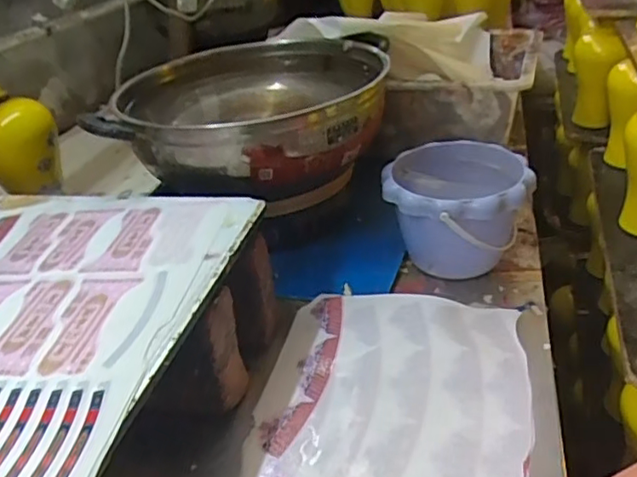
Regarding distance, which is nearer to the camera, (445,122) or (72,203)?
(72,203)

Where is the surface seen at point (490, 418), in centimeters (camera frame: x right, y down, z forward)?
(14.5, 15.2, 49.7)

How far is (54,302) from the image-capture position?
472 mm

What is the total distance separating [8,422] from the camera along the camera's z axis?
37.2 centimetres

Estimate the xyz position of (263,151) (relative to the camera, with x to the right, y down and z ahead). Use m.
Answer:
(-0.055, -0.087, 0.585)

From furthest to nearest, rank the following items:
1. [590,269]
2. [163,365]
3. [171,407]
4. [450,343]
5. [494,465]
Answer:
[590,269] > [450,343] > [171,407] > [494,465] > [163,365]

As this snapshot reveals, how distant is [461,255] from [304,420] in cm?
25.7

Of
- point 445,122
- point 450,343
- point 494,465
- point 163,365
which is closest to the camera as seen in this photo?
point 163,365

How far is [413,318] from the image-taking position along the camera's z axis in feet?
1.974

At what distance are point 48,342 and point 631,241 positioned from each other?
73.6 centimetres

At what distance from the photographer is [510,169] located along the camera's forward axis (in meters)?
0.672

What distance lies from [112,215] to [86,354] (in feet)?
0.672

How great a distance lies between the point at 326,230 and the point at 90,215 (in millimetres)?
289

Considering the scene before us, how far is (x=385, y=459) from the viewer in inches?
18.32

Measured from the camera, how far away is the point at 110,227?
56.6 cm

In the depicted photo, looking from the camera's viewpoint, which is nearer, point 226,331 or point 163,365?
point 163,365

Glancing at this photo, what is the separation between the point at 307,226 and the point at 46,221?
0.299 m

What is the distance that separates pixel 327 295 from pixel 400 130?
37.4cm

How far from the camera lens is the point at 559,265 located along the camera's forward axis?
127.2 cm

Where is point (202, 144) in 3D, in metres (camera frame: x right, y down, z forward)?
(-0.118, -0.095, 0.596)

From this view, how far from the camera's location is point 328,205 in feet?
2.422

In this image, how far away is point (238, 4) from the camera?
1334 mm

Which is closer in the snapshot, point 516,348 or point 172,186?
point 516,348
